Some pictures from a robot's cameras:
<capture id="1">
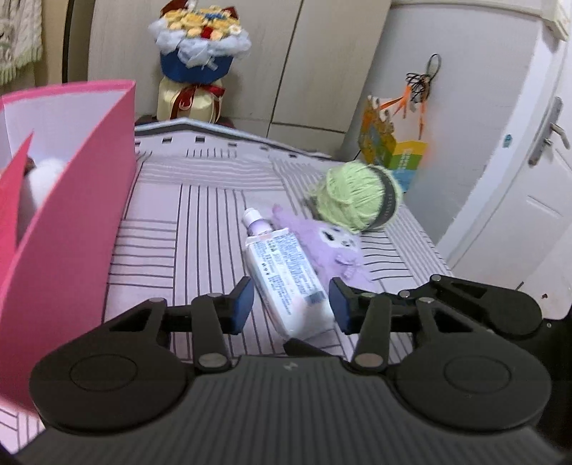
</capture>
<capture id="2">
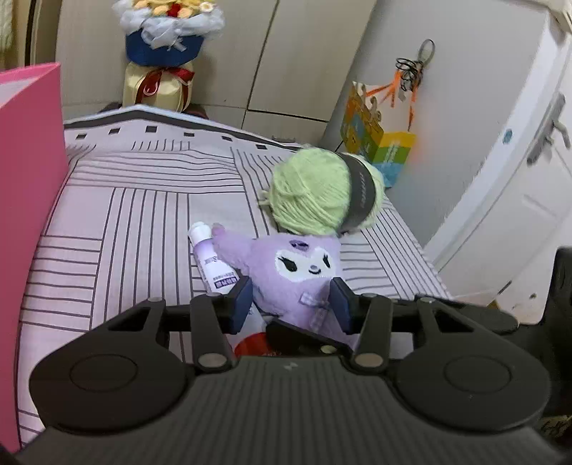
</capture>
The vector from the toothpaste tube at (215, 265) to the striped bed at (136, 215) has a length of four inches.
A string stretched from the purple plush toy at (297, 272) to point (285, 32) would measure thirty-four inches.
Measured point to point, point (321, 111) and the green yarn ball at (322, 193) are thirty-six inches apart.
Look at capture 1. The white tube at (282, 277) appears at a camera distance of eight inches.
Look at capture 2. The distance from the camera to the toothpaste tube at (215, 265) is seven inches.
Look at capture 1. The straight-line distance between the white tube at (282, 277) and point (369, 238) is six inches.
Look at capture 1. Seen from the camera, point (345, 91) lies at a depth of thirty-eight inches.
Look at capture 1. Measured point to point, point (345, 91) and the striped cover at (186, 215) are thirty-seven inches apart.
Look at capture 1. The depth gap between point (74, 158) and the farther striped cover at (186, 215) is six inches.
